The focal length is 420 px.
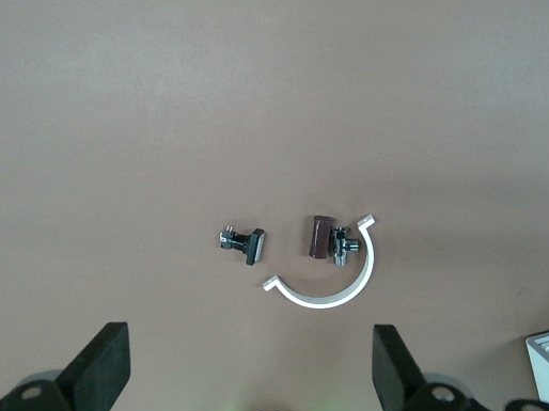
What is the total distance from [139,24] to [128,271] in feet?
1.23

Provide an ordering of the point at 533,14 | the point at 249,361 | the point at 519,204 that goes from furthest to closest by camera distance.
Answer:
the point at 249,361 → the point at 519,204 → the point at 533,14

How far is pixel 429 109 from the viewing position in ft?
1.94

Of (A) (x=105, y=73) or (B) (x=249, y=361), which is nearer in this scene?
(A) (x=105, y=73)

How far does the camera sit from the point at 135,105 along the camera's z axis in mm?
606

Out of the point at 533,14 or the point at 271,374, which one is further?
the point at 271,374

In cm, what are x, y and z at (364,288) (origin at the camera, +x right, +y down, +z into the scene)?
(14.2, 13.1, 65.6)

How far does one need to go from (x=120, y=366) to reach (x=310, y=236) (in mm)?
507

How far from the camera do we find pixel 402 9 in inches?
22.19

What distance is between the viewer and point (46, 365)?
0.71 metres

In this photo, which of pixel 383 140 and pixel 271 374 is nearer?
pixel 383 140

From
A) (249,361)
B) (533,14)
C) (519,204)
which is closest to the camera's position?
(533,14)

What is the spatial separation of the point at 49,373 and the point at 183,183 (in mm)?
405

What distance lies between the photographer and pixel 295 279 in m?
0.66

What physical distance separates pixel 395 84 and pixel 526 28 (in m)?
0.19

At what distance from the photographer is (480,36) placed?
56.8cm

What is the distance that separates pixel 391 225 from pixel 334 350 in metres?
0.23

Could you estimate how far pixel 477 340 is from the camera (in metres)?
0.67

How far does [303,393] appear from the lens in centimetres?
70.0

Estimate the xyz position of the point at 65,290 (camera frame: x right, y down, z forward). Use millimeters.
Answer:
(-339, 138, 675)

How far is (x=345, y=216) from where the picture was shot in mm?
631

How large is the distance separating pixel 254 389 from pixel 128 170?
41.4 centimetres

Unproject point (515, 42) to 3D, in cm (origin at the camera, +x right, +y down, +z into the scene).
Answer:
(33.9, -23.0, 56.8)
